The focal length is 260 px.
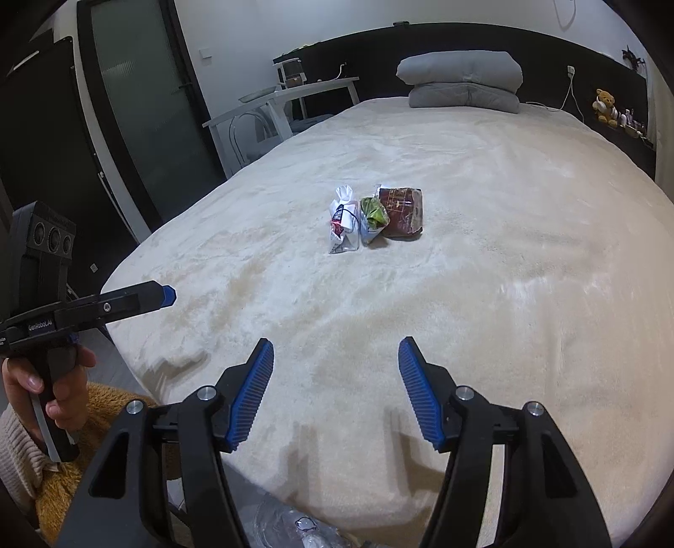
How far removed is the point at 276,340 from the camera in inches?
9.15

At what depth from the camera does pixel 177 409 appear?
0.068m

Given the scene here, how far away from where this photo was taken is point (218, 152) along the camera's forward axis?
4.279 ft

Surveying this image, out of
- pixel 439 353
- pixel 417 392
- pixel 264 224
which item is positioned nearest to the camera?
pixel 417 392

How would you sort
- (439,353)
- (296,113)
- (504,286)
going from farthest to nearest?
(296,113) → (504,286) → (439,353)

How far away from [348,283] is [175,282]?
0.817 feet

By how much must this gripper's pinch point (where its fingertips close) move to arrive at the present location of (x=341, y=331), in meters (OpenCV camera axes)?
(0.005, 0.007, 0.087)

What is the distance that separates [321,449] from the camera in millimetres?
165

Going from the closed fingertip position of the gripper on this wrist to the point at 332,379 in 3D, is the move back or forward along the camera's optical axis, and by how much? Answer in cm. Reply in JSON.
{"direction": "forward", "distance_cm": 6.6}

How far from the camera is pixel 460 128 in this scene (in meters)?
0.611

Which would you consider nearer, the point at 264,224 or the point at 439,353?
the point at 439,353

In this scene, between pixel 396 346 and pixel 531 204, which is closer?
pixel 396 346

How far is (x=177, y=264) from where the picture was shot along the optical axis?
35.1cm

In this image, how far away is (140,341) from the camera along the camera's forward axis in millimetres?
292

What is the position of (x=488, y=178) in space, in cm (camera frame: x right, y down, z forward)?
(25.4, -16.7, 34.6)

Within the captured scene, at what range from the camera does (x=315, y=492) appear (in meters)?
0.146

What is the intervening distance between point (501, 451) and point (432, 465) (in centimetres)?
5.0

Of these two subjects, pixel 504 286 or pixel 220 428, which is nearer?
pixel 220 428

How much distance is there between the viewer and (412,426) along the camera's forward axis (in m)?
0.154

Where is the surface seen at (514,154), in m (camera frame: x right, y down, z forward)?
(0.392, -0.272, 0.408)

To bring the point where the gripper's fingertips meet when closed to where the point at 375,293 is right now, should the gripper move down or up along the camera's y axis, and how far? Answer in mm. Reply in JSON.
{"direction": "up", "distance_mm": 24}

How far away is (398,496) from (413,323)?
13.7 cm

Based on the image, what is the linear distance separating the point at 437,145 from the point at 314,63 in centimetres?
175.2

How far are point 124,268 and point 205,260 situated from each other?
284 millimetres

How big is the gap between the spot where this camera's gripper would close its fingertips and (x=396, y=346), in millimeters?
82

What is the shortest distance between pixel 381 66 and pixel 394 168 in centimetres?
160.7

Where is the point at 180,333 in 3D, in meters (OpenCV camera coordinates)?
(-0.190, 0.066, 0.276)
